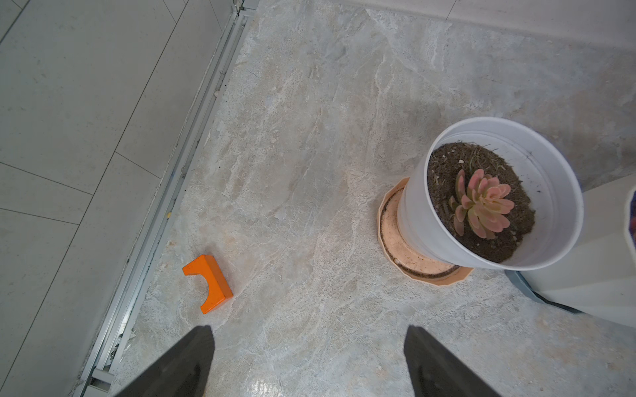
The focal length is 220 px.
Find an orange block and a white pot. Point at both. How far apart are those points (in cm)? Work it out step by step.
Orange block: at (204, 266), depth ~ 26.6 cm
White pot: at (542, 168), depth ~ 20.8 cm
Offset in the image plane ~ 35.9 cm
Depth offset = 26.6 - 20.8 = 5.8 cm
Distance = sqrt(offset in the image plane**2 + depth offset**2) = sqrt(35.9**2 + 5.8**2) = 36.4 cm
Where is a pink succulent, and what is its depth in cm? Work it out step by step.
Position in the image: (482, 203)
Edge pixels: (477, 235), (485, 175)
Size in the image = sqrt((485 - 477)**2 + (235 - 175)**2) = 61 px
Real size ~ 5.6 cm
Depth = focal length * real size / size in the image = 220 * 5.6 / 61 = 20.2 cm
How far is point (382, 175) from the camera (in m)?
0.32
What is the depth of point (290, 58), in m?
0.38
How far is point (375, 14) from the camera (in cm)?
39.8
